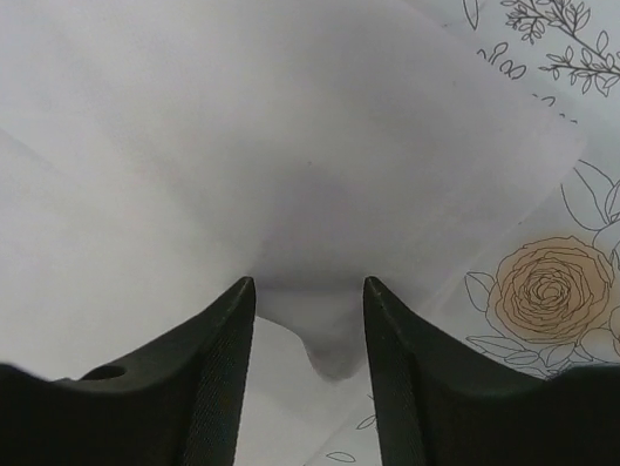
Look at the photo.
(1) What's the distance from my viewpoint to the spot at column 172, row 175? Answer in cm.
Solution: 15.5 cm
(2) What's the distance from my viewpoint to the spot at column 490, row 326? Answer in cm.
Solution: 15.6 cm
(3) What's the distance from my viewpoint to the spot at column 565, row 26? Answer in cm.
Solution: 12.1 cm
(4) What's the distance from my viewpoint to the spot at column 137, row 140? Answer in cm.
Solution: 15.3 cm
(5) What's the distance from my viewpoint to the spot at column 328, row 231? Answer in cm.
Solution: 15.3 cm
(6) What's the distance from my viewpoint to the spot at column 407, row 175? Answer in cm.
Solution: 14.2 cm
